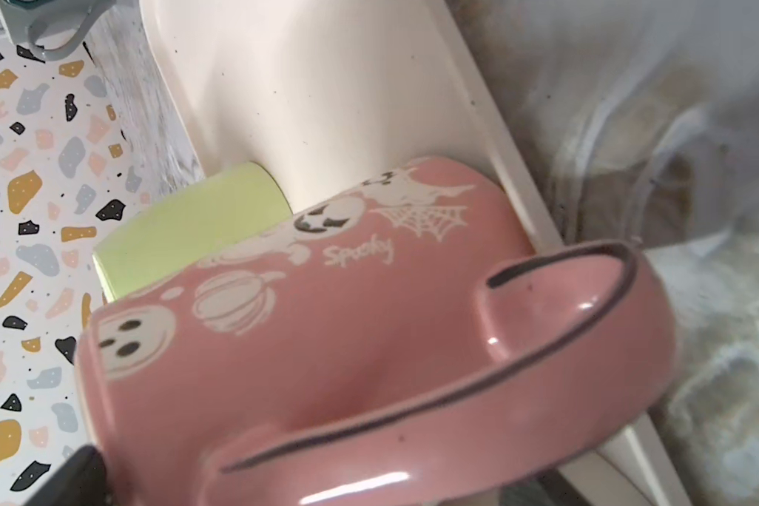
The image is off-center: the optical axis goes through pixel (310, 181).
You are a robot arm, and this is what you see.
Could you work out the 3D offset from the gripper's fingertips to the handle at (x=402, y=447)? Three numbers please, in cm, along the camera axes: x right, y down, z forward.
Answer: (1.5, -1.5, -2.2)
